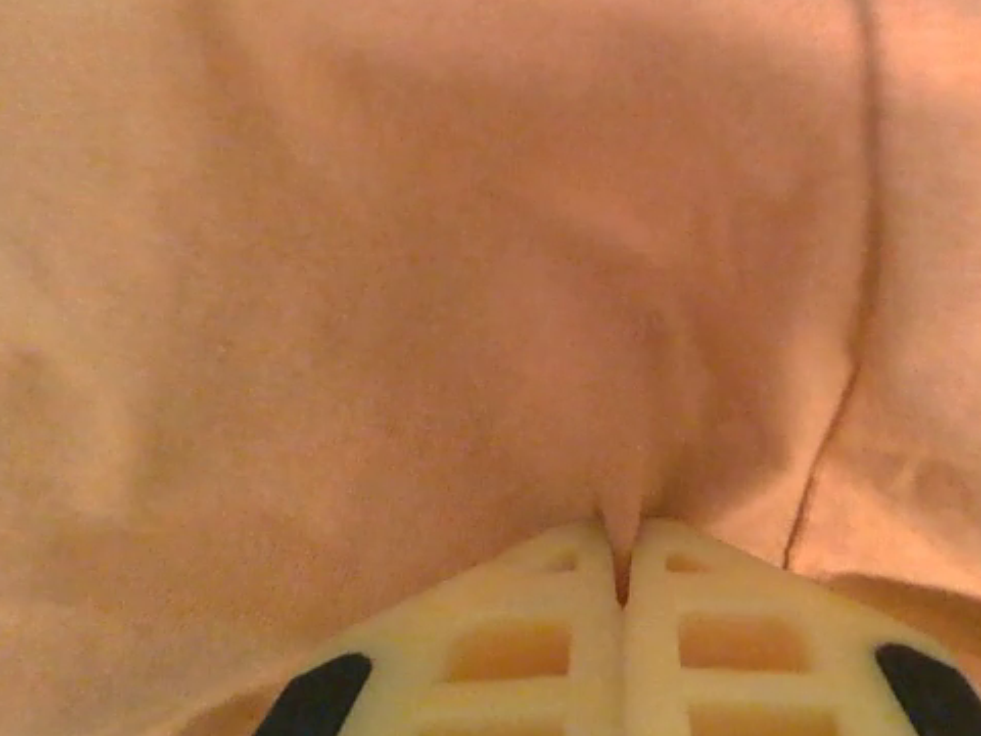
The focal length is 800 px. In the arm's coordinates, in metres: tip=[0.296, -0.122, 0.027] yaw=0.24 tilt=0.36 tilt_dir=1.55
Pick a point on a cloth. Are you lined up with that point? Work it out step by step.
Cloth: at (379, 270)
Going straight down, the gripper lands at: (617, 544)
Gap right in the image: about -0.027 m
Gap up in the image: about 0.034 m
Image right, in the arm's axes = (cos(yaw), sin(yaw)) = (cos(0.24), sin(0.24)) = (0.971, 0.238)
Image up, in the arm's axes = (-sin(yaw), cos(yaw)) = (-0.238, 0.971)
Move = gap right * image right + gap up * image up = -0.027 * (0.971, 0.238) + 0.034 * (-0.238, 0.971) = (-0.034, 0.027) m
Target = tip + move = (0.296, -0.122) + (-0.034, 0.027) = (0.262, -0.095) m
Distance to move = sqrt((-0.034)^2 + 0.027^2) = 0.043 m
Lined up (within 0.02 m)? 0.043 >= 0.02, so no
